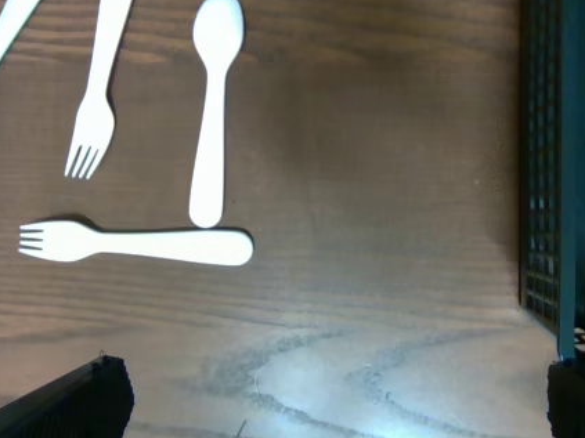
The range from the camera to the white plastic fork located at (x=54, y=241) is 302 mm.
Moving straight along its axis, the tool tip reaches the level of the white handle located at (x=220, y=248) after 192 mm.
The sideways correction needed to align the end effector with the spoon located at (x=220, y=14) is 75 mm left.
The estimated depth of the spoon located at (x=220, y=14) from the camera is 302 mm.
